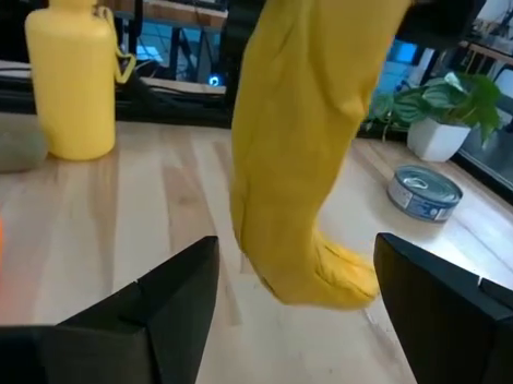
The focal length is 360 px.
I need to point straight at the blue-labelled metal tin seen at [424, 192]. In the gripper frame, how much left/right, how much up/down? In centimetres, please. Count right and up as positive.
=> +17.3, -9.5
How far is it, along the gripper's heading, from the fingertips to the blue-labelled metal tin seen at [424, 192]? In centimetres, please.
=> 30.5
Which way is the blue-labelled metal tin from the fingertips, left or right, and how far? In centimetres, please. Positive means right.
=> +17.3
